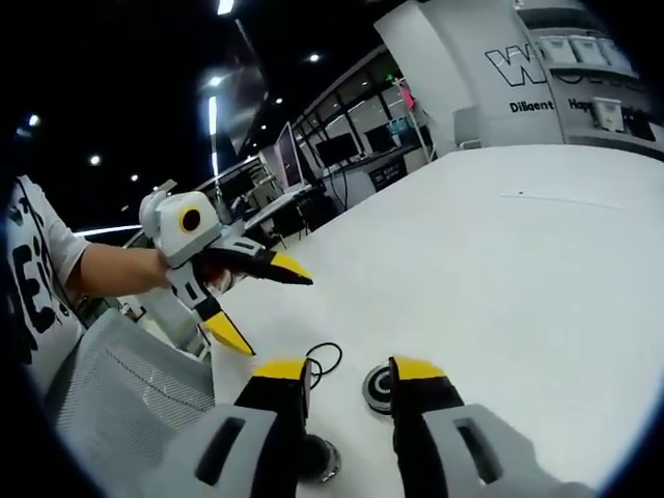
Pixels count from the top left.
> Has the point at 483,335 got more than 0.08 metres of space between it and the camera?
yes
